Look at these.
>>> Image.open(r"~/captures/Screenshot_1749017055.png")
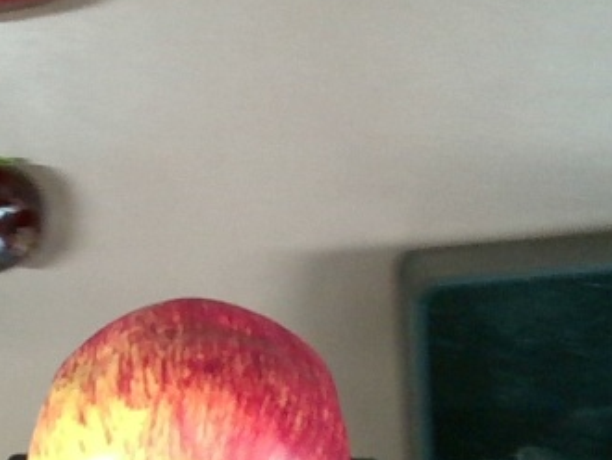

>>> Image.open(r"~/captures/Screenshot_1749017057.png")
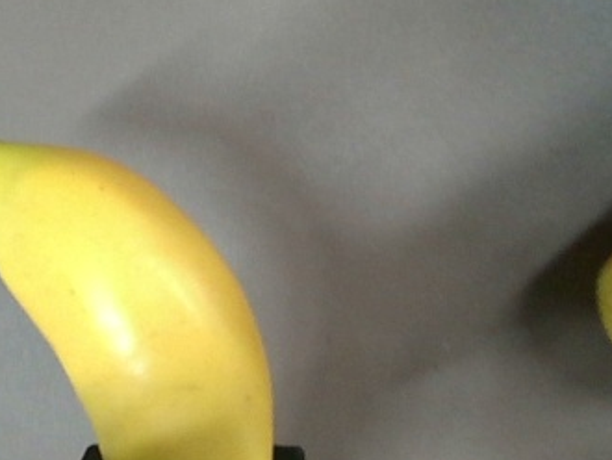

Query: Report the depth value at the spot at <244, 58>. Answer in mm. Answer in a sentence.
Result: I'd say 218 mm.
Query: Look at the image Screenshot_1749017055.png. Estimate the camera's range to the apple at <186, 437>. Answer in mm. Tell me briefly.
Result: Roughly 129 mm from the viewpoint.
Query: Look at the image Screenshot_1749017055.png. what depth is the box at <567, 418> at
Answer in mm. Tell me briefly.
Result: 448 mm from the camera.
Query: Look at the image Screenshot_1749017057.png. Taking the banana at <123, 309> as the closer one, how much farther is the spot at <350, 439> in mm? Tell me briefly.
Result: By about 101 mm.
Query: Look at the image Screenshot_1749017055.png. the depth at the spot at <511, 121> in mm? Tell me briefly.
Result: Depth: 415 mm.
